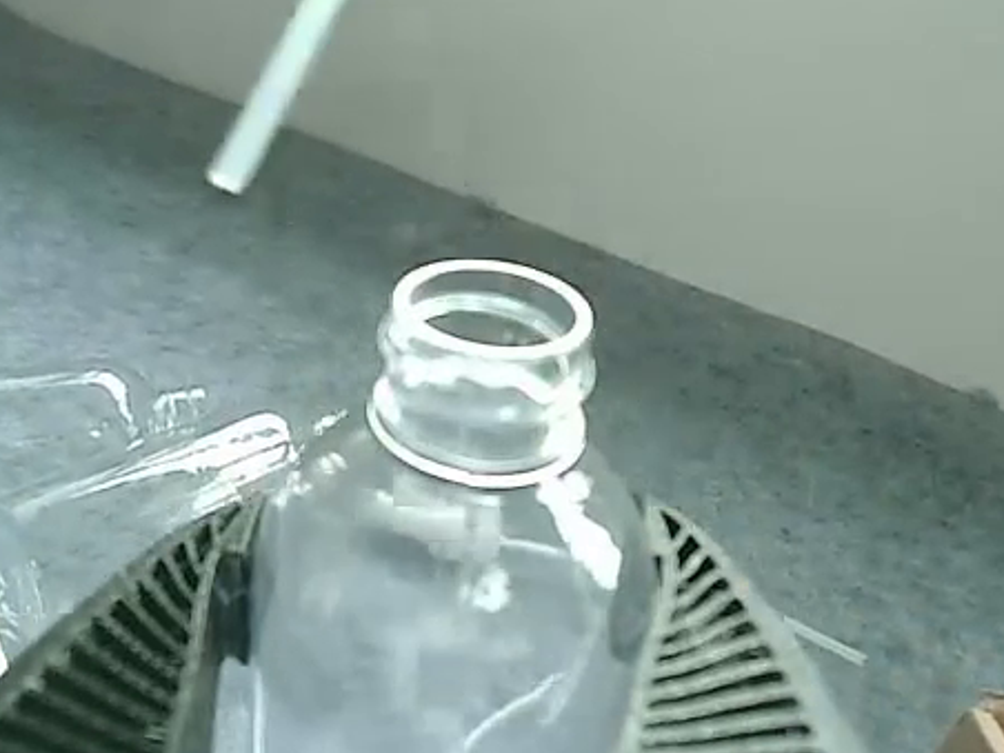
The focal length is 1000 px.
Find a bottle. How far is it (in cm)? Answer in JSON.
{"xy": [454, 589], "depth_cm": 9.6}
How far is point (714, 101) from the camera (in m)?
0.456
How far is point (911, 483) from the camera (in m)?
0.378
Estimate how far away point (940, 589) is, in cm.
33.2
